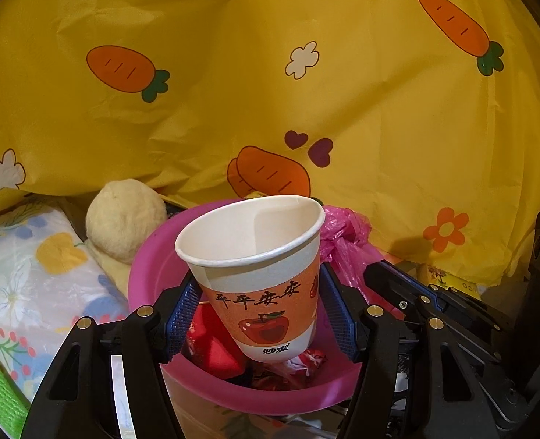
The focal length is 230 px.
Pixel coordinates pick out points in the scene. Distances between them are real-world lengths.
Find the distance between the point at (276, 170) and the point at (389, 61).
About 26.5 cm
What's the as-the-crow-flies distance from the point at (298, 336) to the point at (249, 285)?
About 4.7 cm
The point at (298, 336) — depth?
About 10.1 cm
